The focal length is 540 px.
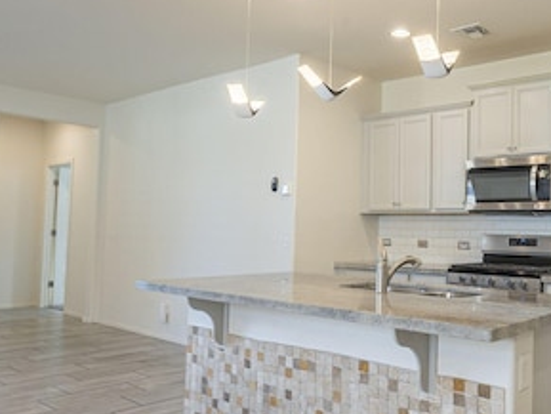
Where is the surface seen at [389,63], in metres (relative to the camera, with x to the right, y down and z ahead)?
(1.06, -1.30, 4.94)

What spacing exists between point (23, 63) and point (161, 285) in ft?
12.9

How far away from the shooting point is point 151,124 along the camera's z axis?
677cm

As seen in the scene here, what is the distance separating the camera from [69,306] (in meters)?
8.11

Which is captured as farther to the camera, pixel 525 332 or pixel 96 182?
pixel 96 182

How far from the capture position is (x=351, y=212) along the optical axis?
17.0 ft

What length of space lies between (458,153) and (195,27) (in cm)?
231

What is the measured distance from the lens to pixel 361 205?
525 centimetres

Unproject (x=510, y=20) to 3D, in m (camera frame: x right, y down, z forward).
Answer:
(1.67, -1.33, 3.68)

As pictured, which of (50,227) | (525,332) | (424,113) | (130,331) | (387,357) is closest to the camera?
(525,332)

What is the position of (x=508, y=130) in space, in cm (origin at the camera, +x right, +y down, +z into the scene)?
(185, -61, 409)

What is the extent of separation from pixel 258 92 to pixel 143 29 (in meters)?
1.12

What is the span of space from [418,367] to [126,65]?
4631mm

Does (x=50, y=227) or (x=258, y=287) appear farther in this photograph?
(x=50, y=227)

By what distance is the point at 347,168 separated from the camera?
5.17 meters

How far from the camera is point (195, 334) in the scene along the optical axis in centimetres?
308

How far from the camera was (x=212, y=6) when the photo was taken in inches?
159

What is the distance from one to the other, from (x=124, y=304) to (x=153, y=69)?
9.17 ft

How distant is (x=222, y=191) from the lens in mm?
5630

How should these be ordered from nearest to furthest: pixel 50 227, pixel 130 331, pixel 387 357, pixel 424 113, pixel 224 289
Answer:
pixel 387 357 < pixel 224 289 < pixel 424 113 < pixel 130 331 < pixel 50 227

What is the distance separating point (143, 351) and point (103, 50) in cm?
279

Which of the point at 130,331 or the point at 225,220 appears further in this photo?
the point at 130,331

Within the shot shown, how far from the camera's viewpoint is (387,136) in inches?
199
